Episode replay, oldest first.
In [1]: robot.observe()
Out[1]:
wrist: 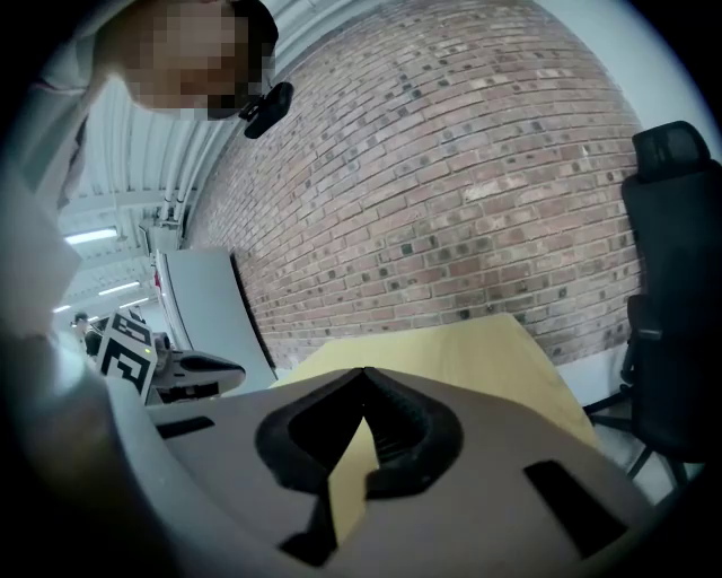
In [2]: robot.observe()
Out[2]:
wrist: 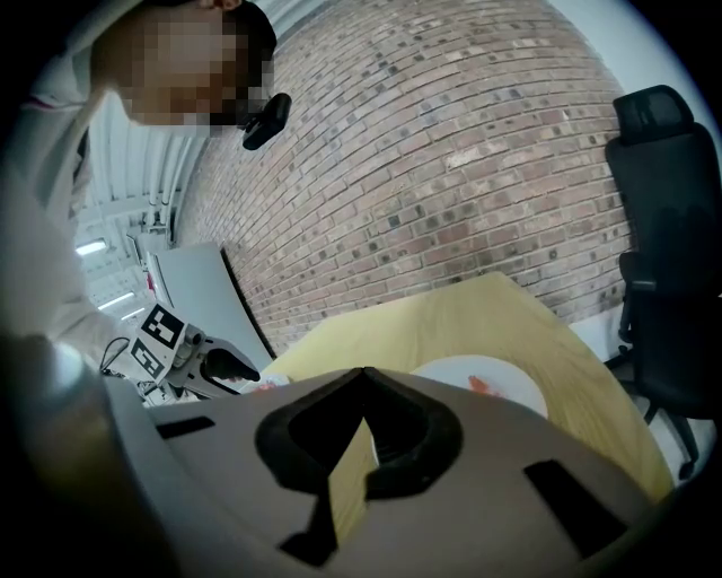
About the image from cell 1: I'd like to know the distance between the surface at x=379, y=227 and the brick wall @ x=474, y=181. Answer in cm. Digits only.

38.7

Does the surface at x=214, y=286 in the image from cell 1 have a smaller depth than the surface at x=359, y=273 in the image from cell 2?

No.

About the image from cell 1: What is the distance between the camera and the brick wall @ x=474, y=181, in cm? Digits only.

46.3

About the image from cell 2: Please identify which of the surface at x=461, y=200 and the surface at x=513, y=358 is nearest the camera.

surface at x=513, y=358

